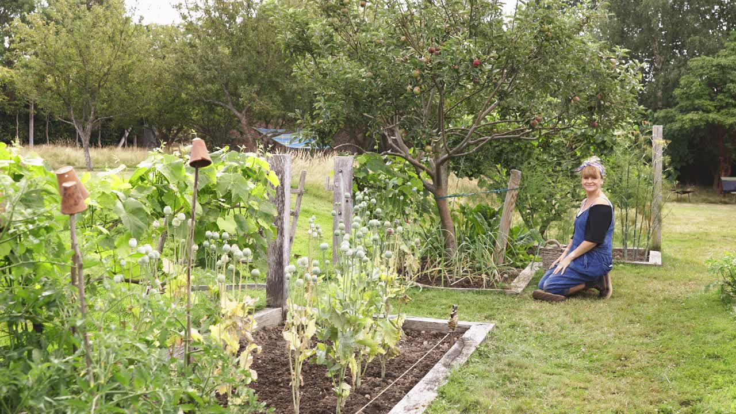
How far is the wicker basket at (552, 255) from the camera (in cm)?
643.4
